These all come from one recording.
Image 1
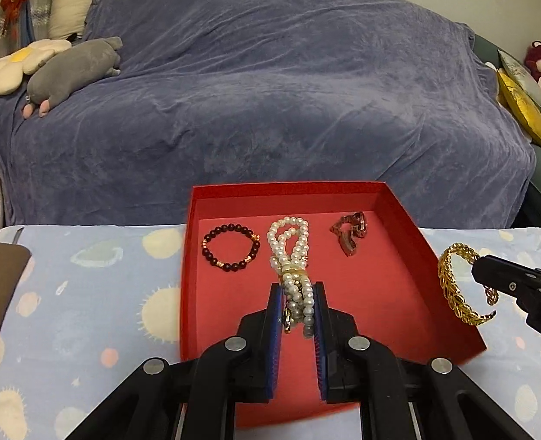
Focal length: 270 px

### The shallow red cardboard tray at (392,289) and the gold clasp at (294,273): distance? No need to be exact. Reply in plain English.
Straight-line distance, the shallow red cardboard tray at (392,289) to the gold clasp at (294,273): 0.19 m.

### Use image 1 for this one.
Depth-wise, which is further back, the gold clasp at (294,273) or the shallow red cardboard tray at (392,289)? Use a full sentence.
Given the gold clasp at (294,273) and the shallow red cardboard tray at (392,289), the farther one from the lens is the shallow red cardboard tray.

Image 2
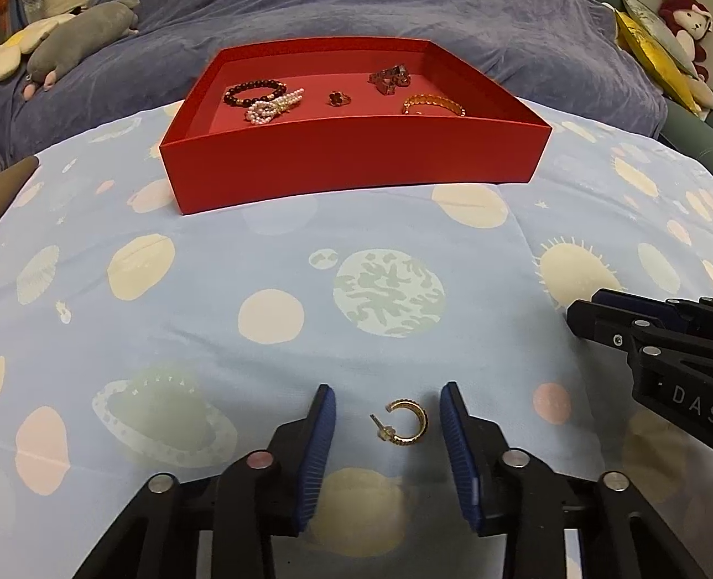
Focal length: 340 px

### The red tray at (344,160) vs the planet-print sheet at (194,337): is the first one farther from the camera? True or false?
true

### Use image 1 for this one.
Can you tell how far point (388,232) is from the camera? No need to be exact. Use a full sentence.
Point (388,232) appears at a camera distance of 0.32 m.

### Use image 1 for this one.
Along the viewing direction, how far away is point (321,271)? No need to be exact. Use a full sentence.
The z-distance from the camera to point (321,271) is 0.28 m.

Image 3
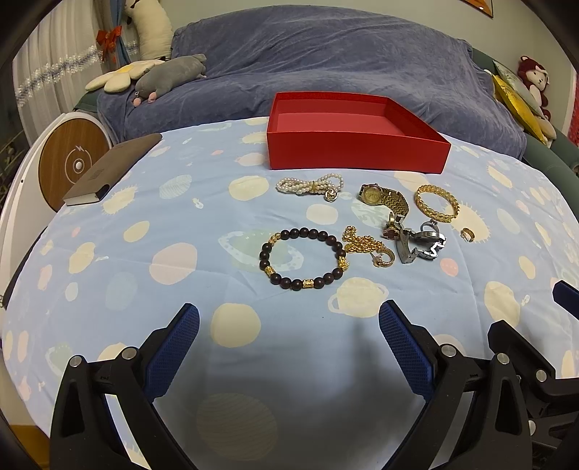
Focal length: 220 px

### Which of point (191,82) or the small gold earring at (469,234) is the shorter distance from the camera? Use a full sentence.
Of the two, point (191,82) and the small gold earring at (469,234), the one nearest the camera is the small gold earring at (469,234).

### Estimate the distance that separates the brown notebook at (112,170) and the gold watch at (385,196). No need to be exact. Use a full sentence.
The gold watch at (385,196) lies at a distance from the brown notebook at (112,170) of about 0.42 m.

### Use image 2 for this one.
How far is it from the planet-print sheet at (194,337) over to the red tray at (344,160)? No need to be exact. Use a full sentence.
Taking depth into account, the planet-print sheet at (194,337) and the red tray at (344,160) are 0.12 m apart.

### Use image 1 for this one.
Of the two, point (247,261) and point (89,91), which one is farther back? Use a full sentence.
Of the two, point (247,261) and point (89,91), the farther is point (89,91).

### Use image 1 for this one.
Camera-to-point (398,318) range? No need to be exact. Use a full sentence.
The distance between the lens and point (398,318) is 0.23 m.

